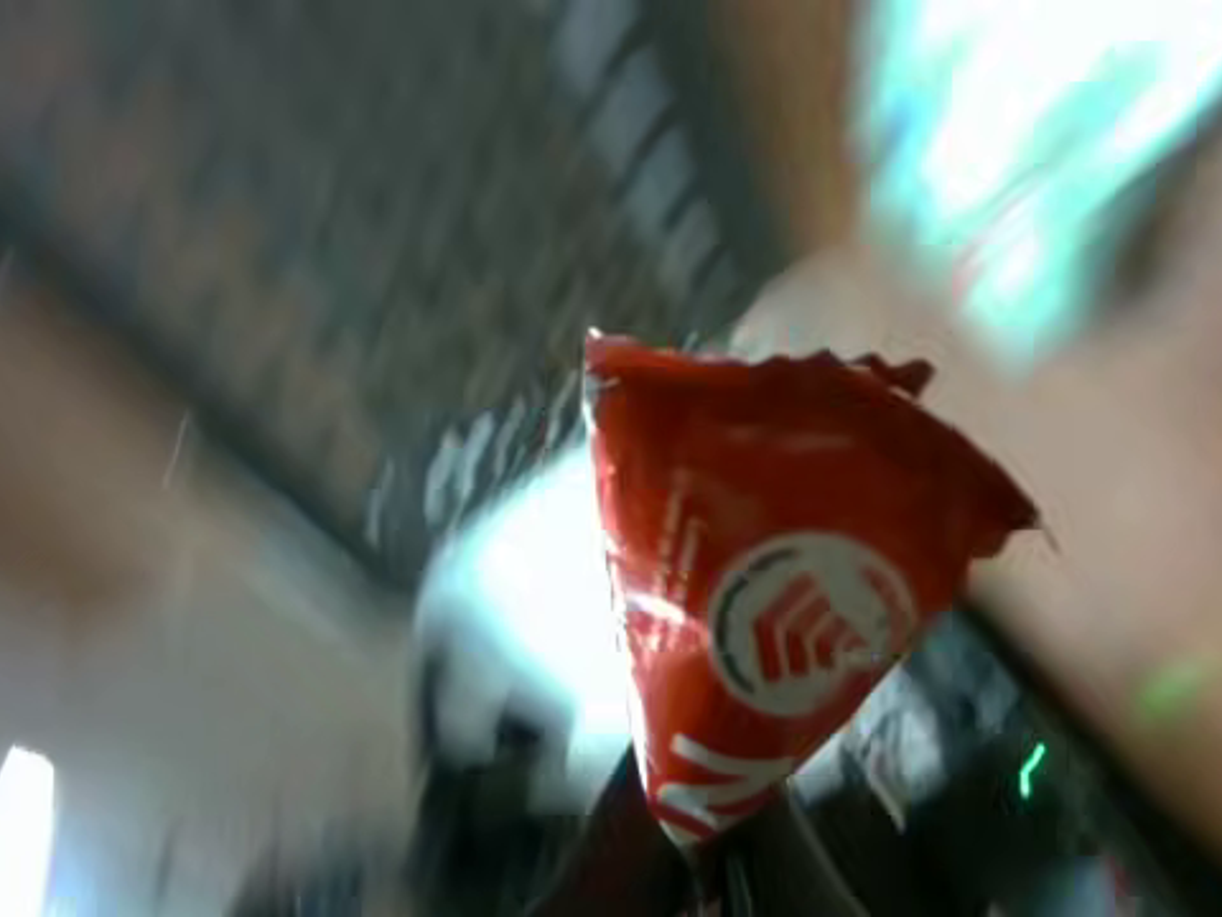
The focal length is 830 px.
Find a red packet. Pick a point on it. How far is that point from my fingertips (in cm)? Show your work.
Where the fingertips would meet: at (698, 759), depth ≈ 9.5 cm
Red packet: at (770, 599), depth ≈ 6.1 cm
Forward = object depth - fingertip depth = 6.1 - 9.5 = -3.4 cm
Right of the fingertips ≈ 0.5 cm
Down from the fingertips ≈ -2.4 cm
Distance = √(forward² + right² + down²) = √((-3.4)² + 0.5² + (-2.4)²) = 4.2 cm
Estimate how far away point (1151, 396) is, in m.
0.20
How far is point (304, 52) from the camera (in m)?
0.28
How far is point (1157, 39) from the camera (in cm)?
11.8
